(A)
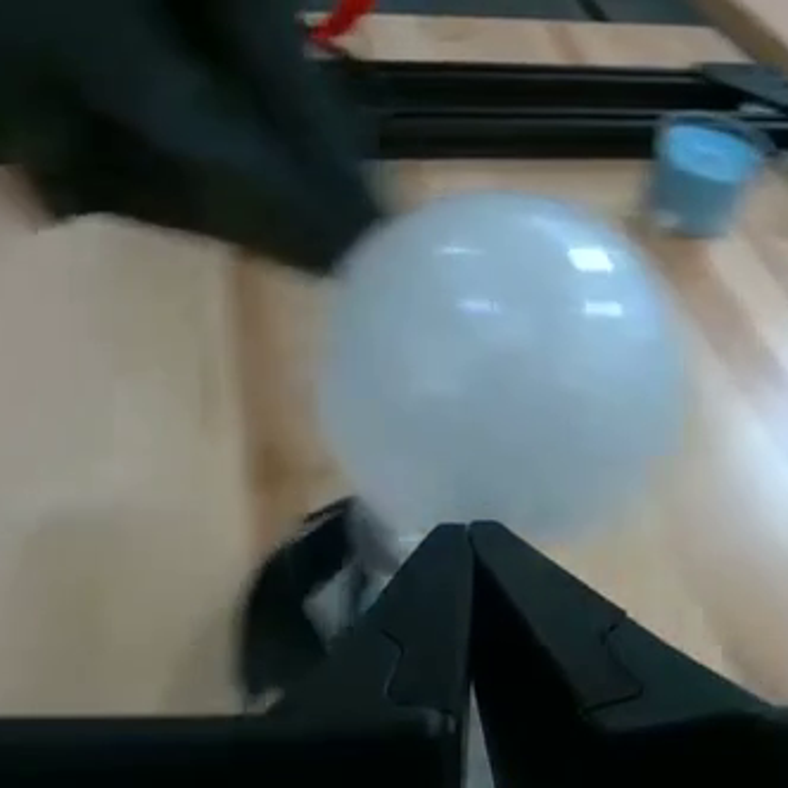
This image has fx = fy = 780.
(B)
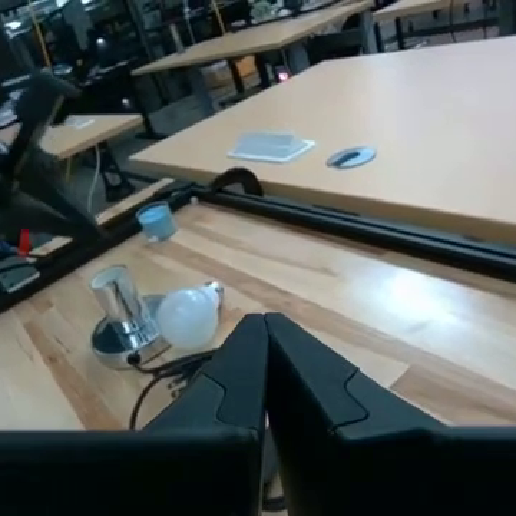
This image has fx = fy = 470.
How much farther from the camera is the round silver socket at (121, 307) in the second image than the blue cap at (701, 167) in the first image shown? 92 mm
